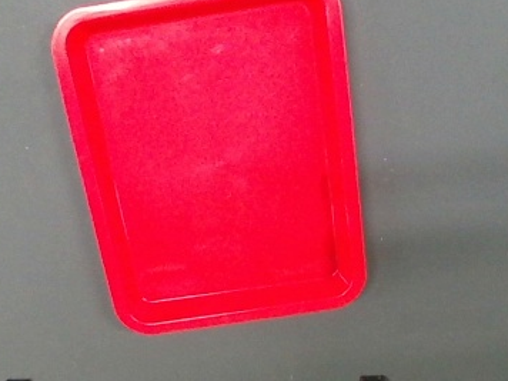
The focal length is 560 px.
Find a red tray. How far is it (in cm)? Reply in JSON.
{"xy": [206, 94], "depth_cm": 54.1}
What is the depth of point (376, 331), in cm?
62.1
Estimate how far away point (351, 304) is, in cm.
61.1
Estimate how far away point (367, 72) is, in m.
0.538
